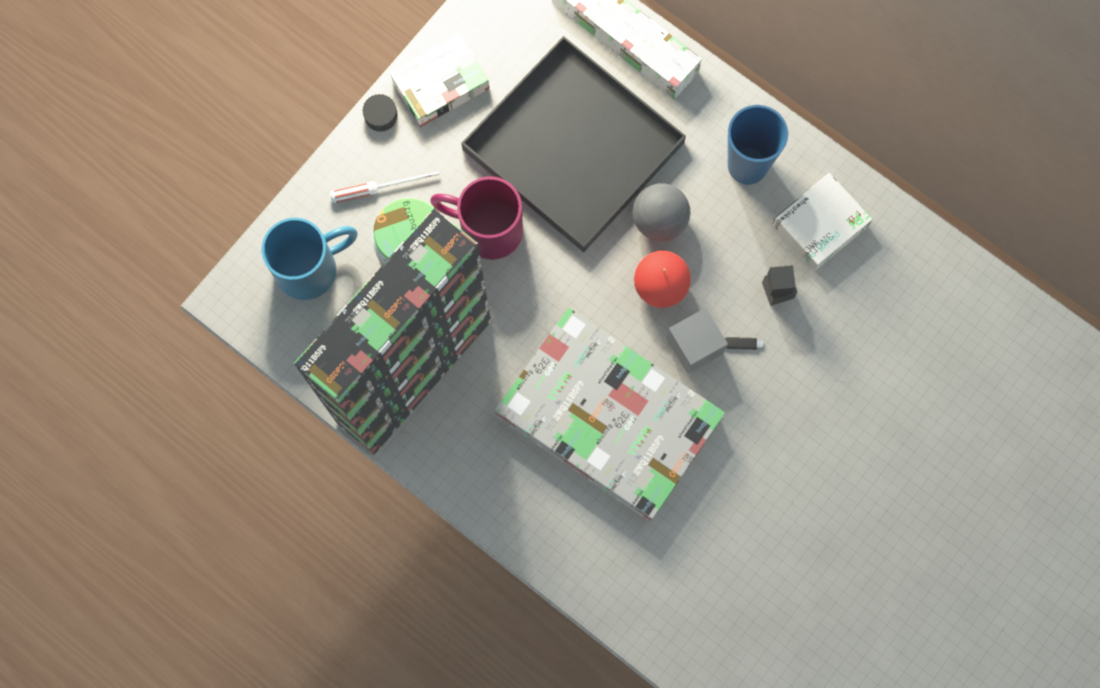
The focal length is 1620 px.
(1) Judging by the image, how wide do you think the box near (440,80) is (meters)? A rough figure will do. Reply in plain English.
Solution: Probably around 0.1 m.
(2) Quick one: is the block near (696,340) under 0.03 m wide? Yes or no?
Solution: No.
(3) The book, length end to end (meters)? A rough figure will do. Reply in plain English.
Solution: 0.2 m, roughly.
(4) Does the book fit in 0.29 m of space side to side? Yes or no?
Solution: Yes.
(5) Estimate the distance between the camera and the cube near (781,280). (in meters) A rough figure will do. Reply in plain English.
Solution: 1.8 m.
